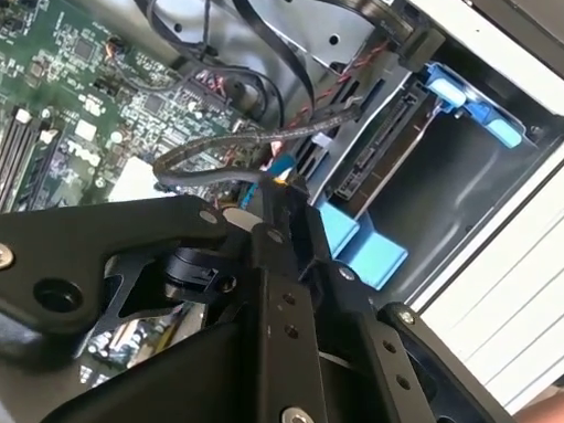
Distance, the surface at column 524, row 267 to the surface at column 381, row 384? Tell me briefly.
Roughly 368 millimeters.
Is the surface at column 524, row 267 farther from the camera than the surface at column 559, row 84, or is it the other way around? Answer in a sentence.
The surface at column 524, row 267 is further away.
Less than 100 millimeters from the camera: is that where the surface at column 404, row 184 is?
no
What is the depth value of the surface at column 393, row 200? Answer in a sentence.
It's 297 millimeters away.
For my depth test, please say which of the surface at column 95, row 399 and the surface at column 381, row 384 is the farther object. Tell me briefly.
The surface at column 381, row 384, by depth.
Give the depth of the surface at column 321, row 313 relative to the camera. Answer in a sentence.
I'd estimate 116 millimeters.
